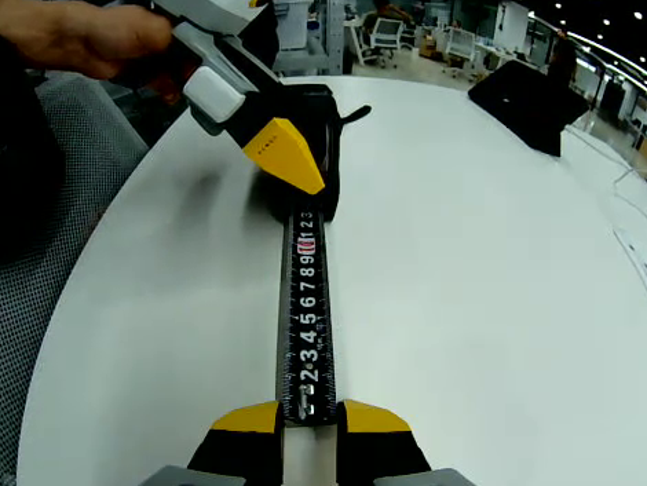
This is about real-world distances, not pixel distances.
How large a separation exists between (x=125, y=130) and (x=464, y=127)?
45.8 cm

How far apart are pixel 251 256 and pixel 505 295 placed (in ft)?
0.580

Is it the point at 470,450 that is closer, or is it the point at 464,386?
the point at 470,450

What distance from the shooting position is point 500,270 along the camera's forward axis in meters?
0.186

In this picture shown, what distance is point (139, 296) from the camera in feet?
0.528

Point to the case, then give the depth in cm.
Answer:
[328,186], 19.1 cm

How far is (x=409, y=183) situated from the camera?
0.252 meters

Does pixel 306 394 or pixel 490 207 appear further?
pixel 490 207

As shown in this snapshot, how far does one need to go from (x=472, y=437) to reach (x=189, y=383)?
0.150m

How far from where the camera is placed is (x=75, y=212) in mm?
210

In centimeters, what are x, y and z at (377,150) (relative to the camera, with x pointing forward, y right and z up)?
(29.2, 5.7, 9.7)

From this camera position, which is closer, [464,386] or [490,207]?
[464,386]

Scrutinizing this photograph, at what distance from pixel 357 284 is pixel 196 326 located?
99 millimetres

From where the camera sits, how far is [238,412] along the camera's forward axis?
0.084 m

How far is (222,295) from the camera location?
0.166m

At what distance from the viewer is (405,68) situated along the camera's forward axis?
132.61 inches

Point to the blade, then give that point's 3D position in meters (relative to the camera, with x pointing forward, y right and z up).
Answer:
(306, 322), at (0.133, -0.008, -0.037)

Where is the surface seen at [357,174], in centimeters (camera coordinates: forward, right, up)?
(25.8, 3.1, 6.2)

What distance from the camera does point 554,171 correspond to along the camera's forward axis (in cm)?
31.5
